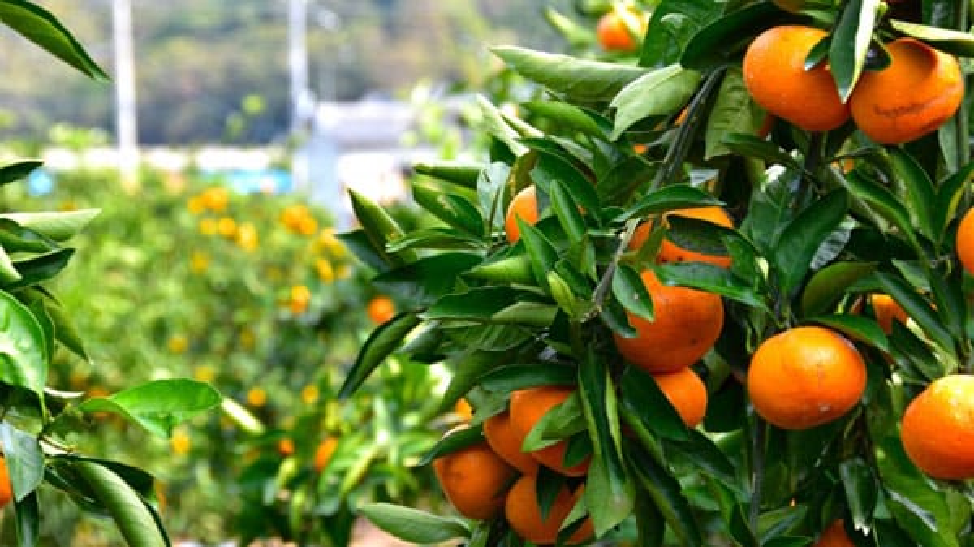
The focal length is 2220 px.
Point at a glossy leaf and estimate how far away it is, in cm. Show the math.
Location: (570, 73)
Edges: (491, 49), (638, 77)
Size in the image = √((638 − 491)² + (77 − 49)²) = 150 px
True size ≈ 8.8 cm
Distance from the camera = focal length × true size ÷ size in the image = 2220 × 8.8 ÷ 150 = 130.2 cm
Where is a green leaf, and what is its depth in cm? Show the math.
Location: (604, 447)
Edges: (593, 351), (612, 526)
Size in the image = √((612 − 593)² + (526 − 351)²) = 176 px
True size ≈ 9.2 cm
Distance from the camera = focal length × true size ÷ size in the image = 2220 × 9.2 ÷ 176 = 116.0 cm
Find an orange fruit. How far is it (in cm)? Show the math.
Location: (805, 377)
Edges: (747, 388), (864, 366)
Size in the image = √((864 − 747)² + (388 − 366)²) = 119 px
True size ≈ 6.3 cm
Distance from the camera = focal length × true size ÷ size in the image = 2220 × 6.3 ÷ 119 = 117.5 cm
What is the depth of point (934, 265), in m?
1.216
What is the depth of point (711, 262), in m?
1.193
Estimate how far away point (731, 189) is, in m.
1.309
